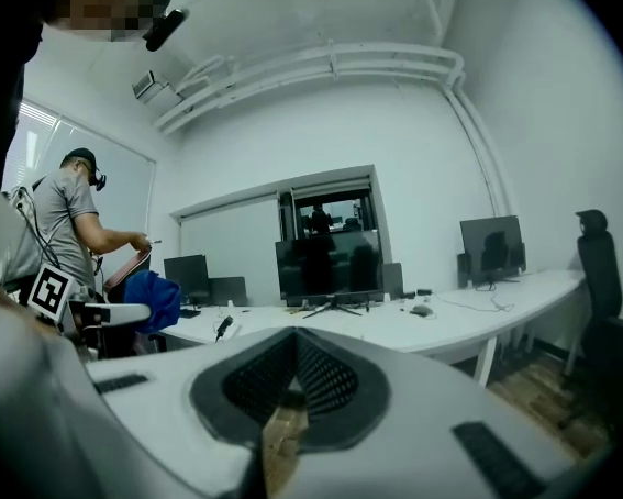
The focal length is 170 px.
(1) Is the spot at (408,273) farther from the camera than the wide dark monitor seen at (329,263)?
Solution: Yes.
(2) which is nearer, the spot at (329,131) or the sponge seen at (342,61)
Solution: Not visible.
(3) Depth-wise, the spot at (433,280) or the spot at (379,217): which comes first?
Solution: spot at (433,280)
